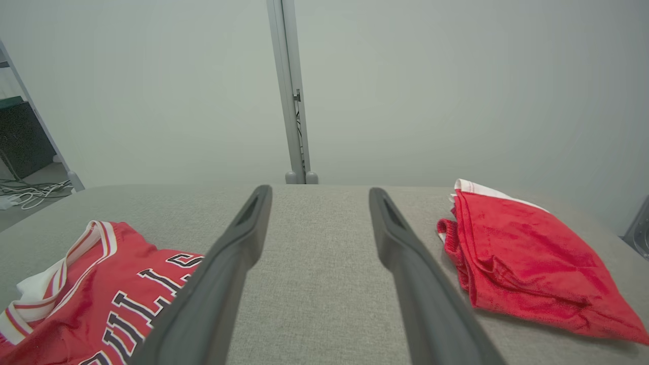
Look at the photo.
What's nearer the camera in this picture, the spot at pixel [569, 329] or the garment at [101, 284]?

Should be the spot at pixel [569, 329].

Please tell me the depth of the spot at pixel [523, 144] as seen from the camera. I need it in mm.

652 millimeters, roughly.

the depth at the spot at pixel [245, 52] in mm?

Estimated at 682 millimeters.

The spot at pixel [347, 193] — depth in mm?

Around 466 millimeters.

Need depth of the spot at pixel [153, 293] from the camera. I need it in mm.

The spot at pixel [153, 293] sits about 239 millimeters away.

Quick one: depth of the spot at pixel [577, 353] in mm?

Somewhere near 199 millimeters.

